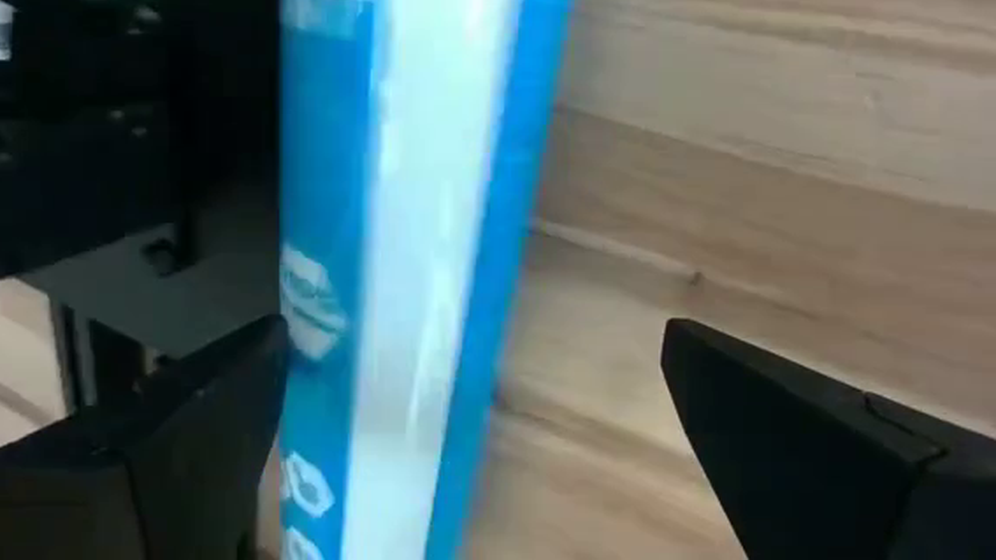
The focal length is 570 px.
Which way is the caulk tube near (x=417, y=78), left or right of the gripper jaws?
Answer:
It's left for the caulk tube near (x=417, y=78).
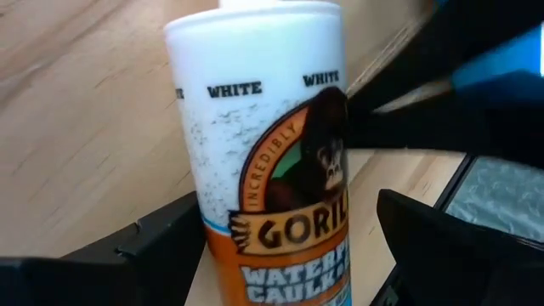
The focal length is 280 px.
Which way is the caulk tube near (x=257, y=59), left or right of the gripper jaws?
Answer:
It's left for the caulk tube near (x=257, y=59).
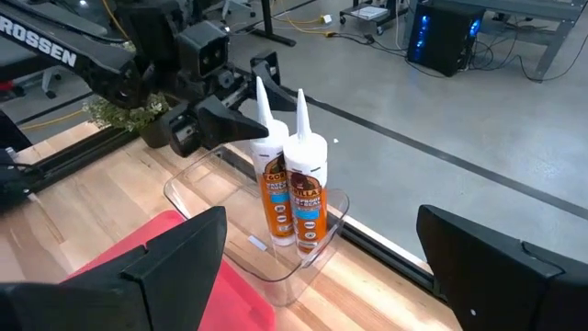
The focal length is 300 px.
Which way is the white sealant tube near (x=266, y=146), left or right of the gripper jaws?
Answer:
It's left for the white sealant tube near (x=266, y=146).
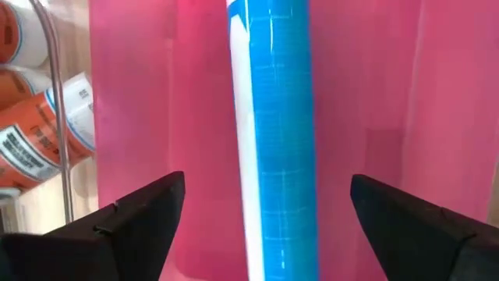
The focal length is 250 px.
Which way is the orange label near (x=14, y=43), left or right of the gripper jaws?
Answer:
It's left for the orange label near (x=14, y=43).
